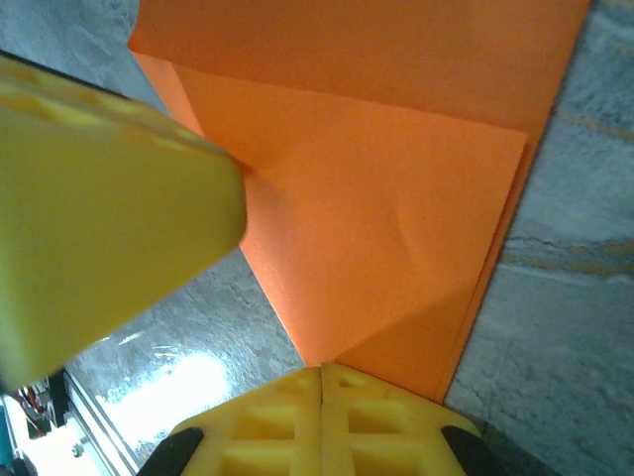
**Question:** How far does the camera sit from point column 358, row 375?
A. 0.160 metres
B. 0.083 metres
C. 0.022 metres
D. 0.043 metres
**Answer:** B

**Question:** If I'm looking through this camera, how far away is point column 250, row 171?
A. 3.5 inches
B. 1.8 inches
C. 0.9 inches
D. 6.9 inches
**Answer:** A

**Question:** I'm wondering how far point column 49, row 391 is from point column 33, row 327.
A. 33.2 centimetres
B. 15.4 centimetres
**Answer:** A

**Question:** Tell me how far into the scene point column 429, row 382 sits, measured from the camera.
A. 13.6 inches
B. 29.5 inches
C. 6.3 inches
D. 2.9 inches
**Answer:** D

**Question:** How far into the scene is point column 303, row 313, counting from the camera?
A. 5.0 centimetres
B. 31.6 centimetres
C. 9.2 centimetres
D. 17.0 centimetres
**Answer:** C

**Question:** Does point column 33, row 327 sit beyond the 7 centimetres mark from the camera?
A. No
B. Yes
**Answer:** A

